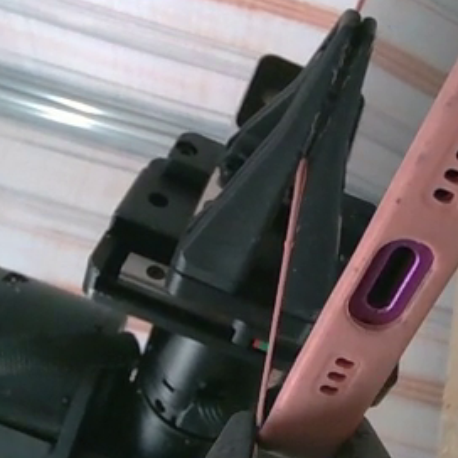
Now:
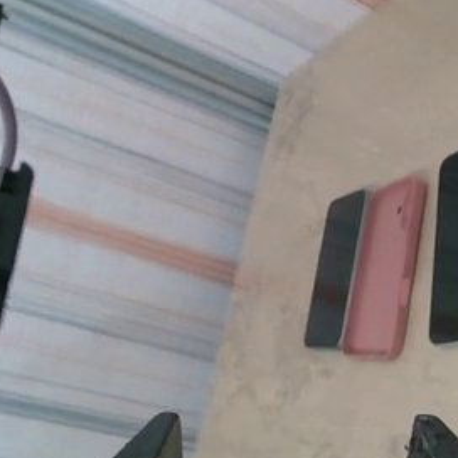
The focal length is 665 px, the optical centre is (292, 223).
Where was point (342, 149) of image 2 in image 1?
out of view
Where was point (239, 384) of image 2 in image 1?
out of view
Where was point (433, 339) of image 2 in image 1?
out of view
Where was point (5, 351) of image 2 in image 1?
out of view
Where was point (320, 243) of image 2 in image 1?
out of view
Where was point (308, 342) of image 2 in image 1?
out of view
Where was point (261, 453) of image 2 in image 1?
out of view
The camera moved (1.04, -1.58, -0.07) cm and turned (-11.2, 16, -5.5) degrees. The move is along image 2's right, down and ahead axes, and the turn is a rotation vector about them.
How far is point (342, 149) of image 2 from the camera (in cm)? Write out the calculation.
Match in image 1: out of view, so can't triangulate
Depth ≈ 69.8 cm
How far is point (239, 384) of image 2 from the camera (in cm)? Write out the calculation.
Match in image 1: out of view, so can't triangulate
Depth ≈ 73.8 cm
